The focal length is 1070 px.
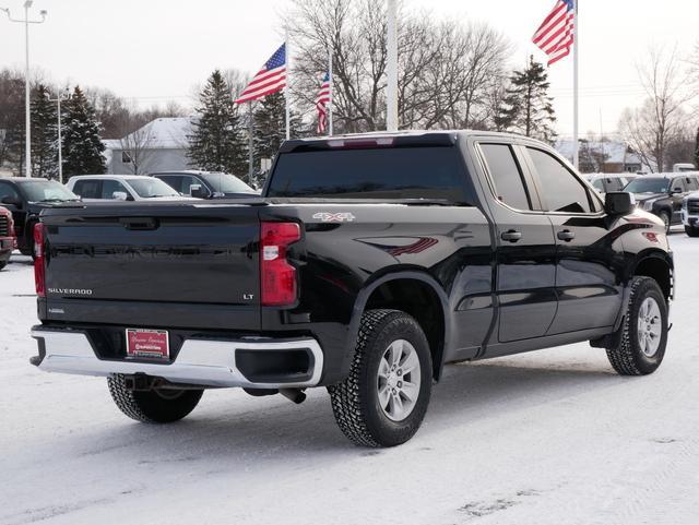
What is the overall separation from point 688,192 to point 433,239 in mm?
29455

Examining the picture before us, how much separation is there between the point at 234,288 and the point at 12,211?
18218mm

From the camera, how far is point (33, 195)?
22891mm

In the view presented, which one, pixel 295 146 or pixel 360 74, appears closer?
pixel 295 146

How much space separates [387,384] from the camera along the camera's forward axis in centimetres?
613

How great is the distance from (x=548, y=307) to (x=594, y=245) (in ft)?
2.83

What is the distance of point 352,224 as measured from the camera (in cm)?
587

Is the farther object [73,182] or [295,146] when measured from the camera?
[73,182]

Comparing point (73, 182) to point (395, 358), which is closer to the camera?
point (395, 358)

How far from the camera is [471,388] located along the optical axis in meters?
8.27

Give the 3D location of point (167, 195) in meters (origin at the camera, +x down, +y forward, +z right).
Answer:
(-1.53, 24.59, -4.17)

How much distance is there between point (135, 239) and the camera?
5809 mm

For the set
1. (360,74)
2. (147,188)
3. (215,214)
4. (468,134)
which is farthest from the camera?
(360,74)

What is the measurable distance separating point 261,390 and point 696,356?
5.03 metres

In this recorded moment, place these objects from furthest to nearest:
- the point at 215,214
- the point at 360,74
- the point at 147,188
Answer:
the point at 360,74 → the point at 147,188 → the point at 215,214

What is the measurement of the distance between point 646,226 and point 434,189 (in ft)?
8.14

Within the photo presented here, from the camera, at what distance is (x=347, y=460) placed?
594cm

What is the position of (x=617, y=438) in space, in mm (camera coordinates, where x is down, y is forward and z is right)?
(1040, 6352, 1586)

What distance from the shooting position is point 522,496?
5.10 m

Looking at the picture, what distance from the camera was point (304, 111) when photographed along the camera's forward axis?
62812 millimetres

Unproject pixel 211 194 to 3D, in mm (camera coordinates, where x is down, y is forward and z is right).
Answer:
(-1677, 26594, -3423)

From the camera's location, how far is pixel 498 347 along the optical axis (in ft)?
23.3

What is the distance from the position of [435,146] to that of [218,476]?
273 cm
